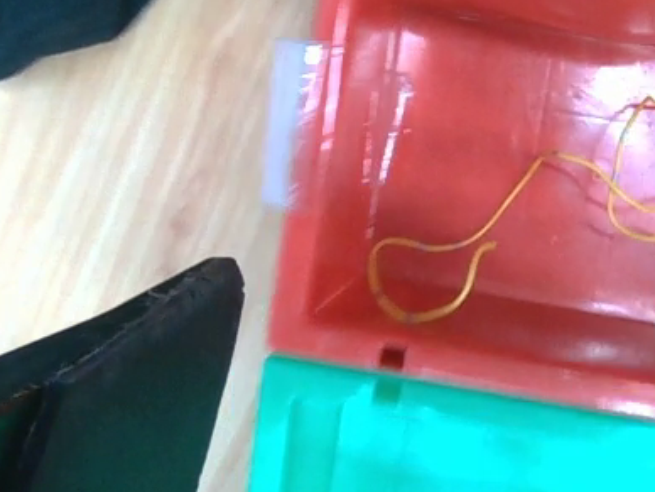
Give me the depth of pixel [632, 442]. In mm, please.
186 mm
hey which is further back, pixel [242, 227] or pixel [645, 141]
pixel [242, 227]
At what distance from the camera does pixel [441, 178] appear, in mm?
262 mm
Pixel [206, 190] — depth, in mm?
287 mm
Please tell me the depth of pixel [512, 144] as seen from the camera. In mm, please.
254 mm
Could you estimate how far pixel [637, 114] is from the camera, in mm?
242 mm
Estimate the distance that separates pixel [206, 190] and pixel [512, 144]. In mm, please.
116 mm
